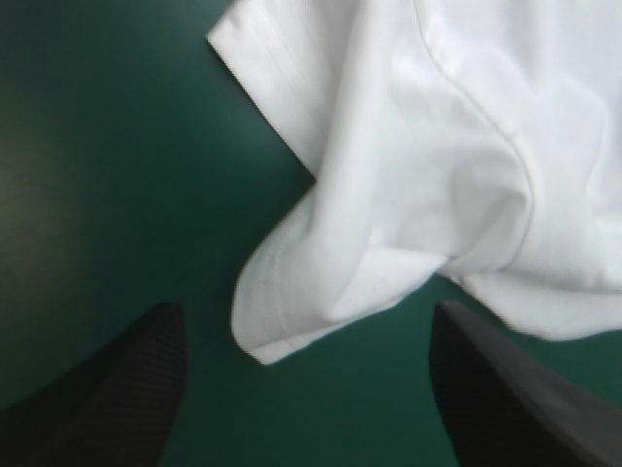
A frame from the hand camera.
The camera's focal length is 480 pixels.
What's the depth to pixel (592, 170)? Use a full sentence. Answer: Along the camera's viewing axis, pixel (592, 170) is 8.5 inches out.
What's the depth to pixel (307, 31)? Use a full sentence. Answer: Along the camera's viewing axis, pixel (307, 31) is 6.9 inches out.
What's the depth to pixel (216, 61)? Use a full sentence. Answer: Along the camera's viewing axis, pixel (216, 61) is 6.8 inches out.
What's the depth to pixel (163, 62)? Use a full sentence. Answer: Along the camera's viewing axis, pixel (163, 62) is 6.6 inches out.
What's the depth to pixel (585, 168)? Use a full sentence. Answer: Along the camera's viewing axis, pixel (585, 168) is 8.2 inches out.
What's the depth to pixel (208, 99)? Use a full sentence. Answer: Along the camera's viewing axis, pixel (208, 99) is 6.9 inches out.
